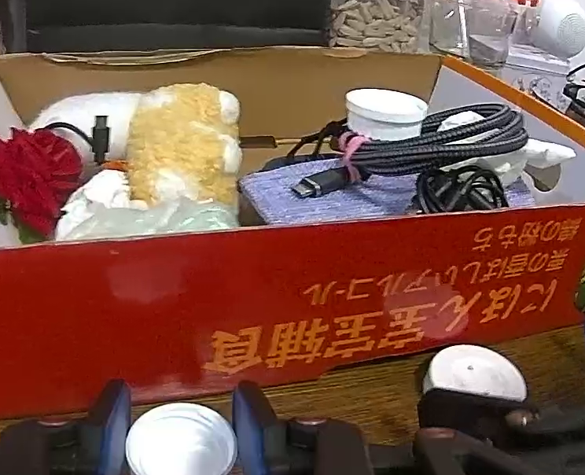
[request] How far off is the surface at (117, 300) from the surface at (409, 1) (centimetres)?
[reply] 46.5cm
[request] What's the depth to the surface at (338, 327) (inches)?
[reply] 7.9in
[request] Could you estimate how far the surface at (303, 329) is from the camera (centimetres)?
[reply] 19.4cm
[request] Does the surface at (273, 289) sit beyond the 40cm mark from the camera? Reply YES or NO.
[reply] NO
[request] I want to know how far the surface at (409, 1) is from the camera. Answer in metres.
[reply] 0.523m
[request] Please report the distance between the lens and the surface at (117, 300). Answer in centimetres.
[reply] 16.1cm
